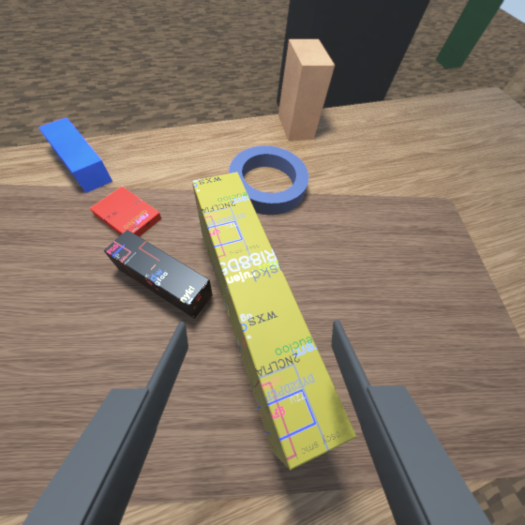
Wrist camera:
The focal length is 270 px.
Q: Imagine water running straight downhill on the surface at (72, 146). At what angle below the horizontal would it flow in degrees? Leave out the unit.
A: 0
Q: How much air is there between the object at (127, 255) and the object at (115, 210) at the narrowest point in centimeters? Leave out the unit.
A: 1.3
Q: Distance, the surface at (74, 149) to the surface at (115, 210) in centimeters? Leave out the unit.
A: 10.1
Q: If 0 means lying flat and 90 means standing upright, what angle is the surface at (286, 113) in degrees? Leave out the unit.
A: 90
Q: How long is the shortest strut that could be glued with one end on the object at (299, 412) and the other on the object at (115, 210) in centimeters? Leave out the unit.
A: 5.9
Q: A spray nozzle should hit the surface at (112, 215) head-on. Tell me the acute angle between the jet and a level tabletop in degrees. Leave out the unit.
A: 90
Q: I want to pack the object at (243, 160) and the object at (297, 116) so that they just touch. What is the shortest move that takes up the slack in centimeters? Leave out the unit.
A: 5.4
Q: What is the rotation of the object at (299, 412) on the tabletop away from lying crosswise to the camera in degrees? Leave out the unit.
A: 69
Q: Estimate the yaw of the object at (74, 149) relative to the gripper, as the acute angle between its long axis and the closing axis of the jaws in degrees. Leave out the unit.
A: 49
